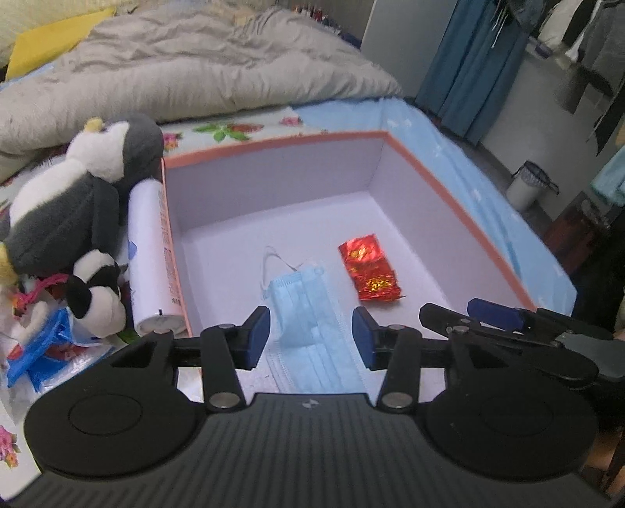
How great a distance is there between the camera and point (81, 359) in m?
0.23

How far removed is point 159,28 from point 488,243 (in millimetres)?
964

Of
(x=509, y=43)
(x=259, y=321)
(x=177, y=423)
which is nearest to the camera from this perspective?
(x=177, y=423)

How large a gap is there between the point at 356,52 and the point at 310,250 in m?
0.82

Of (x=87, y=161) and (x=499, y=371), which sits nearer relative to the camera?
(x=499, y=371)

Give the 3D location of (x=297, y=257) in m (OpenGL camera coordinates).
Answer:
(-0.018, -0.016, -0.374)

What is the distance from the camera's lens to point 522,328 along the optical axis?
181 mm

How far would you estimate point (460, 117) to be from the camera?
181.4 cm

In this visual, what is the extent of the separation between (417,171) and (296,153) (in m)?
0.16

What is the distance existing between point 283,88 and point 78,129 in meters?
0.43

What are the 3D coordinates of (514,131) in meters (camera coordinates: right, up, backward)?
(1.472, 0.821, -1.624)

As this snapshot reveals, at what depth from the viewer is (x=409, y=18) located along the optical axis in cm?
139.2

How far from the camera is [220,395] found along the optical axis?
6.1cm

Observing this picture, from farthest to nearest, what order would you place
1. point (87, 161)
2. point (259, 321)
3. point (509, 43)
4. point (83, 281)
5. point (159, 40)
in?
1. point (509, 43)
2. point (159, 40)
3. point (87, 161)
4. point (83, 281)
5. point (259, 321)

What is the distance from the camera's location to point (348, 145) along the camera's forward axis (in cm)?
37.7

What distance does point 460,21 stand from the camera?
56.74 inches

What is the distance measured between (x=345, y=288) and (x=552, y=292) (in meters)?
0.45

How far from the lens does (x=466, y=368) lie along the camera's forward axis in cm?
6.9

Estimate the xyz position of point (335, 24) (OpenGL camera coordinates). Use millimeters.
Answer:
(153, 1404, -1463)

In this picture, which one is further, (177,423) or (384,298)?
(384,298)

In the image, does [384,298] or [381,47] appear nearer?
[384,298]

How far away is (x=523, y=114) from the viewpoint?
1502 mm

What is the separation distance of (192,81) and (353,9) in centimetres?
156.9
